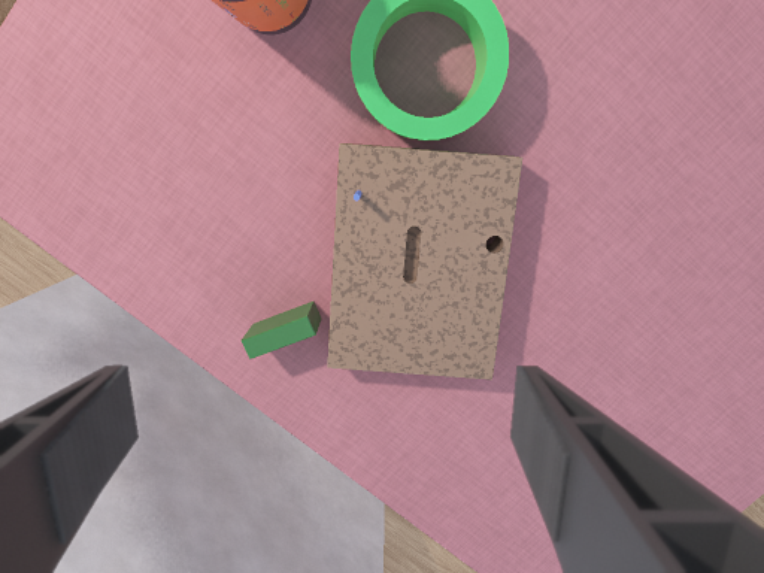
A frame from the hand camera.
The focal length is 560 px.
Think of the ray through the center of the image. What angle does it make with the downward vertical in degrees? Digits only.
15
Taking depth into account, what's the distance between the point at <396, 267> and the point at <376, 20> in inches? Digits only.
7
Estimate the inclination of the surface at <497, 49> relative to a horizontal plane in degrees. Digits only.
0
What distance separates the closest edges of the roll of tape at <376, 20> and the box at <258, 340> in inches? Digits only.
6
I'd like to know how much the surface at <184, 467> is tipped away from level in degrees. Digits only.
90
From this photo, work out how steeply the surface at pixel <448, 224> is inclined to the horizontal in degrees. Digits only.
0
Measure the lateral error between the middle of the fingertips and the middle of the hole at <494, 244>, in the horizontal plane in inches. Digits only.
4
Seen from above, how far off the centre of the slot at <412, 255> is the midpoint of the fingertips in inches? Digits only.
2
